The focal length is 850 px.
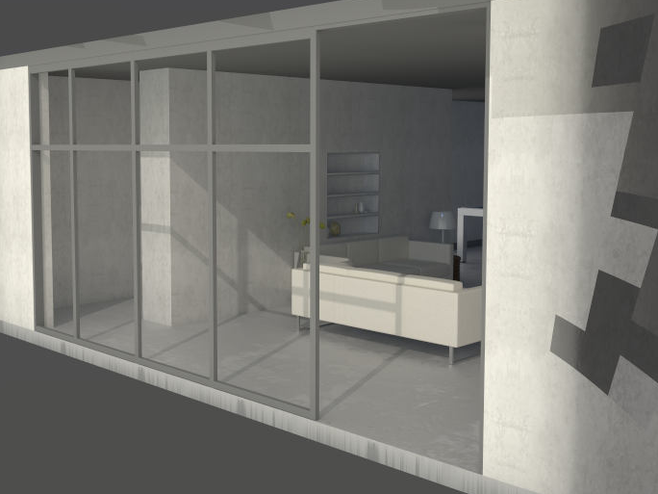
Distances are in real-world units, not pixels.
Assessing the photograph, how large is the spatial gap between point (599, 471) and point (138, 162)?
4139 mm

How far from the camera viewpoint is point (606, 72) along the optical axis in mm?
4003

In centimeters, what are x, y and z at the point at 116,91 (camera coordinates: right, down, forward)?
(-240, -175, 948)

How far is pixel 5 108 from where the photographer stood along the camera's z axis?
811cm

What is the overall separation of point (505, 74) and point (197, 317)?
498 centimetres

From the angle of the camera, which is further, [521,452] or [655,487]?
[521,452]

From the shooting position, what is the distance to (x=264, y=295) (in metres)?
9.18

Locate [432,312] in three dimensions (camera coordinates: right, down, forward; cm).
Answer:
(84, 53, 703)

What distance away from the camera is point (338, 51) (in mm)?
6695

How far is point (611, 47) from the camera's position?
3.98 meters

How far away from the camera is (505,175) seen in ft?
14.5

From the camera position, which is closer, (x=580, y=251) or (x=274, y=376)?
(x=580, y=251)

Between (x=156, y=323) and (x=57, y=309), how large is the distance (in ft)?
4.49

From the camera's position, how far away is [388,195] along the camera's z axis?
10.6m

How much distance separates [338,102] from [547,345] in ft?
19.4

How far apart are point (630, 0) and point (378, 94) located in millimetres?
6481

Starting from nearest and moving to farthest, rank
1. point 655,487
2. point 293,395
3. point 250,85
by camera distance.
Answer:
point 655,487
point 293,395
point 250,85

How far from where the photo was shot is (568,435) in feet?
14.1

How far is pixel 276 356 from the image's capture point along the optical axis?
7.17 meters

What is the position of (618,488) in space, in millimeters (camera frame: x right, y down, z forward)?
(1360, 1136, 4158)

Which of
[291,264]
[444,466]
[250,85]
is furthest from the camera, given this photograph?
[291,264]

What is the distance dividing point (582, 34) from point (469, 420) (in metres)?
2.62

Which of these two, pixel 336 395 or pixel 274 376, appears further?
pixel 274 376
